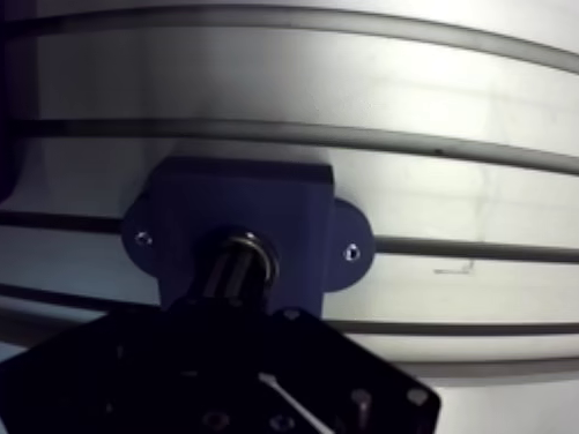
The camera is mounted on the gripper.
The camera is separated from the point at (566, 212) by 19.4 centimetres.
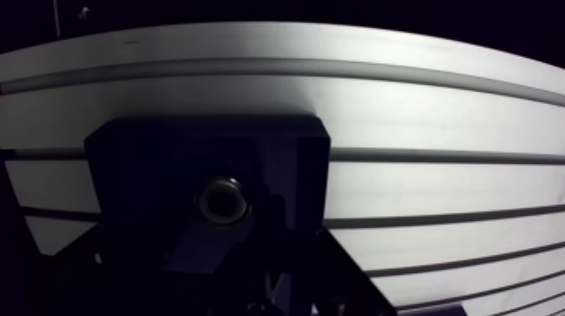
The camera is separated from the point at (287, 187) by 18.5 centimetres.
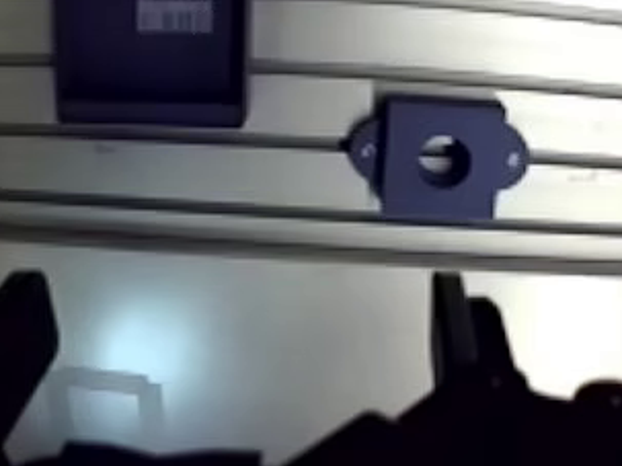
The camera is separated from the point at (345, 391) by 58.4 centimetres.
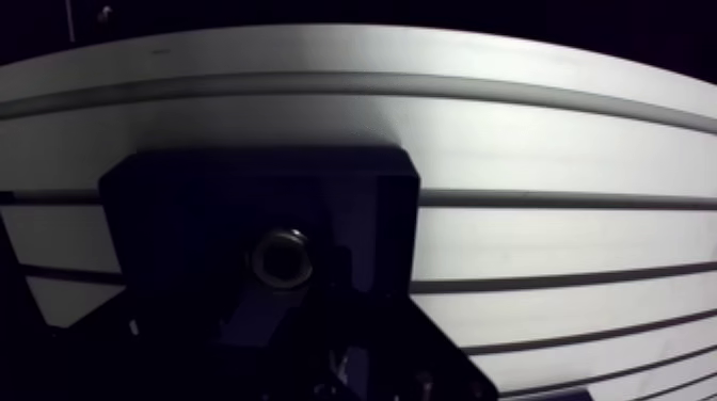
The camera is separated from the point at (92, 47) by 14.3 centimetres.
